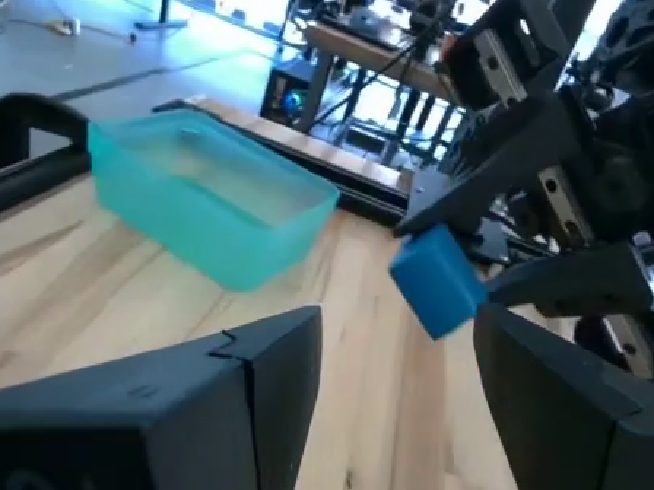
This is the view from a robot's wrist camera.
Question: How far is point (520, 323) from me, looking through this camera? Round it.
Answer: roughly 4 inches

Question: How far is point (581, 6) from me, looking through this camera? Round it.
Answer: roughly 17 inches

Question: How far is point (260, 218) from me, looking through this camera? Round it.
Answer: roughly 18 inches

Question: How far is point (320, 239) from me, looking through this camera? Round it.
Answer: roughly 19 inches

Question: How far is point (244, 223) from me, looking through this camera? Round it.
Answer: roughly 13 inches

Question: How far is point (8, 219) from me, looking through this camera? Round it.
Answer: roughly 14 inches

